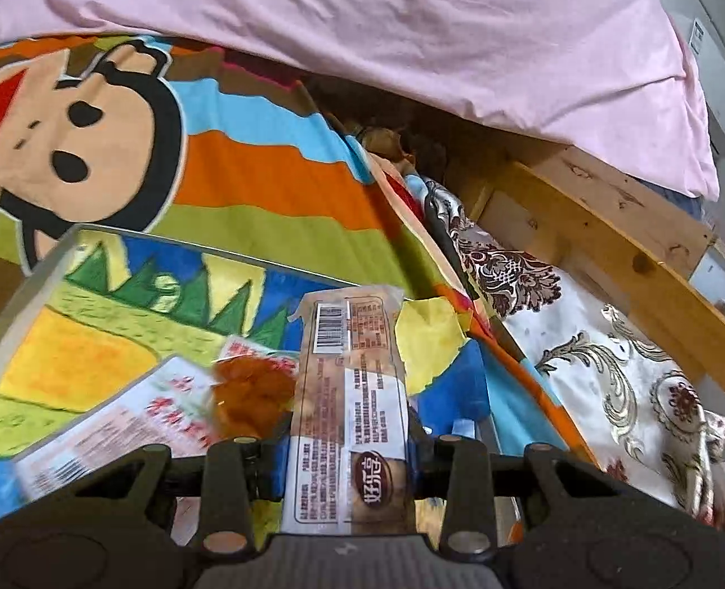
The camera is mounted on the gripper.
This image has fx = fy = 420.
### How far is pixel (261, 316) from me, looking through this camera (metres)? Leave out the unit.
0.324

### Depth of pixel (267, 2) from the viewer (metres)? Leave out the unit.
0.437

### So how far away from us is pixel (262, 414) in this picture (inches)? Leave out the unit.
8.8

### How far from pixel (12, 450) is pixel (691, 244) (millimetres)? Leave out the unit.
645

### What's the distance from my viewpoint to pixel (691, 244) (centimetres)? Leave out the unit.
36.8

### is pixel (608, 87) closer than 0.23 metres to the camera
No.

